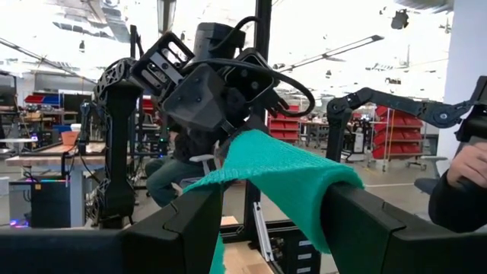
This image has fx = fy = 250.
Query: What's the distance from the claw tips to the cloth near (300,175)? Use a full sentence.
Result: Right now, the cloth near (300,175) is 0.8in from the gripper tips.
